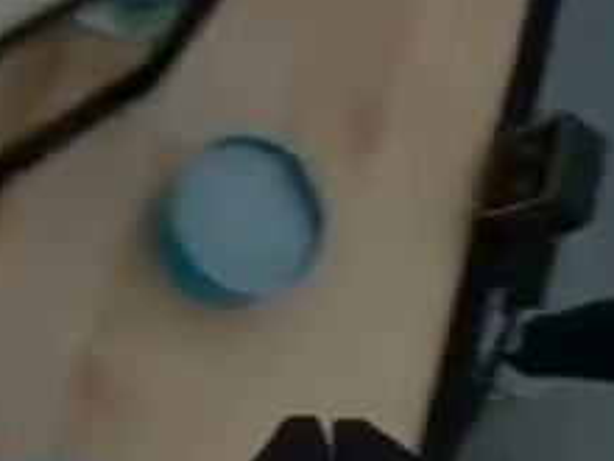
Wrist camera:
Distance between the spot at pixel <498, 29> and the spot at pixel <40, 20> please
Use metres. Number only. 0.322
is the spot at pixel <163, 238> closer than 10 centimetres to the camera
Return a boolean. false
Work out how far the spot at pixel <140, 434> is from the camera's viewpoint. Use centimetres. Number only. 33.9
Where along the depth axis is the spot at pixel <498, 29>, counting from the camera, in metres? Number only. 0.471
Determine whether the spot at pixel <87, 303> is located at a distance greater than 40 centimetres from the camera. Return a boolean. false
